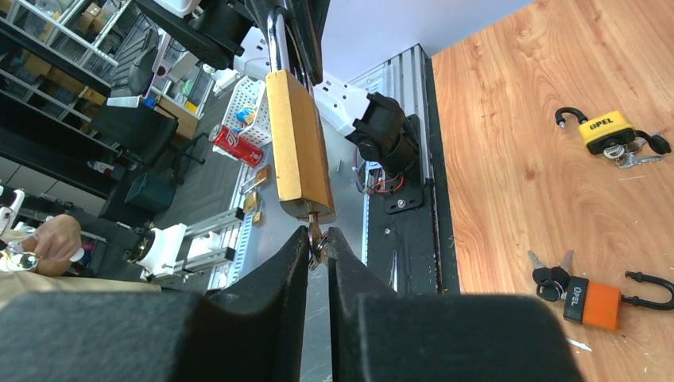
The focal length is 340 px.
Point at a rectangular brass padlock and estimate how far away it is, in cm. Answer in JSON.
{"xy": [300, 158], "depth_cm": 12.8}
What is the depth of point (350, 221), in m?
0.632
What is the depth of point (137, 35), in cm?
395.9
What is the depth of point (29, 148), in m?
3.522
